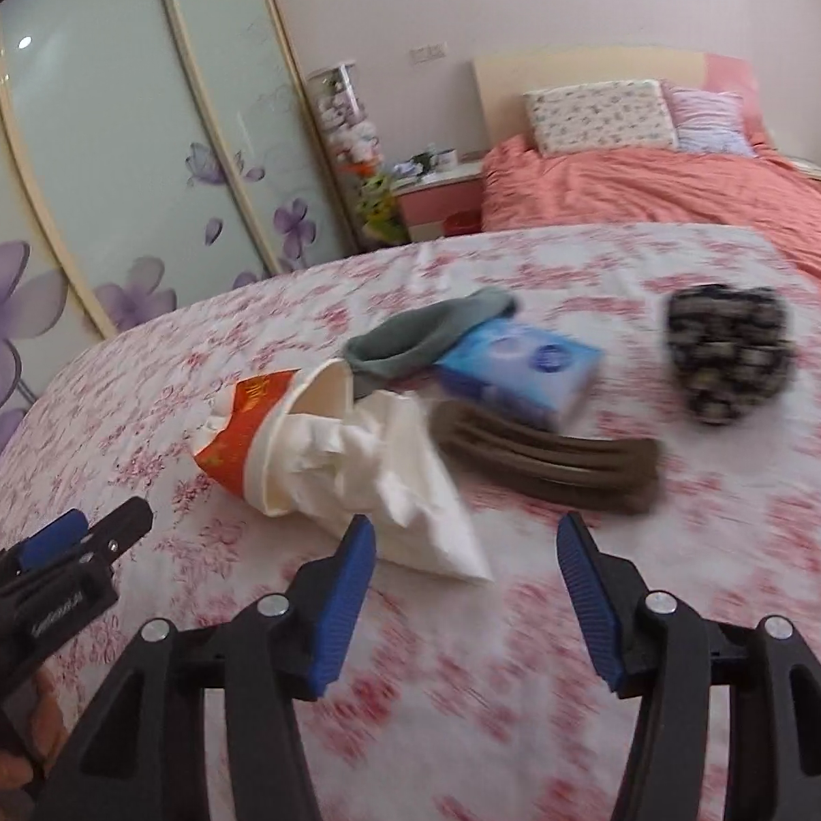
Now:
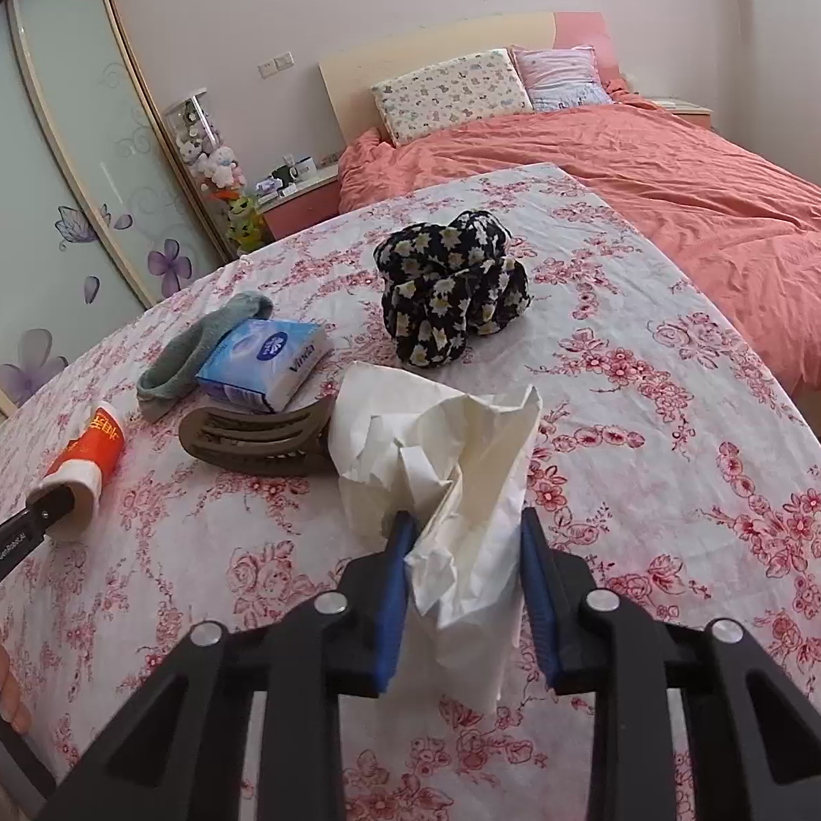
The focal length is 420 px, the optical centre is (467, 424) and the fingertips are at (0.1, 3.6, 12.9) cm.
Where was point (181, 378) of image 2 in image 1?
[411, 360]
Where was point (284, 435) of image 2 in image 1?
[585, 463]
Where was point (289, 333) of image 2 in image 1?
[569, 349]
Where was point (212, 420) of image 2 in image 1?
[473, 420]
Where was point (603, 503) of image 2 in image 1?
out of view
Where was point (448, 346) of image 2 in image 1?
[737, 410]
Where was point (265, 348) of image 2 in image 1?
[542, 358]
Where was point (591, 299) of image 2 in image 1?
out of view
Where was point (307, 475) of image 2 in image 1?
[599, 510]
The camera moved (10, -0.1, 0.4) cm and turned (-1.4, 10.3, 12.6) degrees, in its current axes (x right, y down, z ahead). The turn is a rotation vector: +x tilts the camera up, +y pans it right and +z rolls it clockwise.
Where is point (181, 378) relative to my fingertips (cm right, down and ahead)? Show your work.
In image 1: (411, 360)
Lens distortion: too large to triangulate
Depth ≈ 22.1 cm
Right of the camera ≈ -18.3 cm
Down from the camera ≈ -2.9 cm
From the fingertips = (right, down, depth) - fingertips = (-18.3, -2.9, 22.1) - (0.1, 3.6, 12.9) = (-18.4, -6.5, 9.2) cm
Between the fingers? no
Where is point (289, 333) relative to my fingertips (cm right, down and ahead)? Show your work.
In image 1: (569, 349)
Lens distortion: too large to triangulate
Depth ≈ 20.9 cm
Right of the camera ≈ -9.6 cm
Down from the camera ≈ -4.9 cm
From the fingertips = (right, down, depth) - fingertips = (-9.6, -4.9, 20.9) - (0.1, 3.6, 12.9) = (-9.7, -8.5, 8.0) cm
Between the fingers? no
